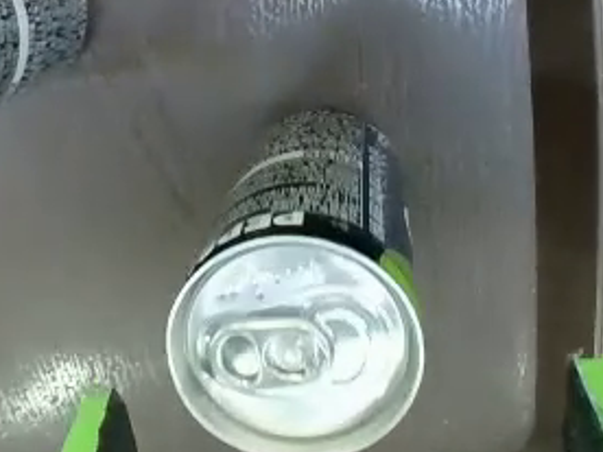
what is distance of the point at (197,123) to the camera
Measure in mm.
264

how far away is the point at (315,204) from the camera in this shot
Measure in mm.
165

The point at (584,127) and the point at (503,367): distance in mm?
99

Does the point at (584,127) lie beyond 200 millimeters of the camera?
Yes.

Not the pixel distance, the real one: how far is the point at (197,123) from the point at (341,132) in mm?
57

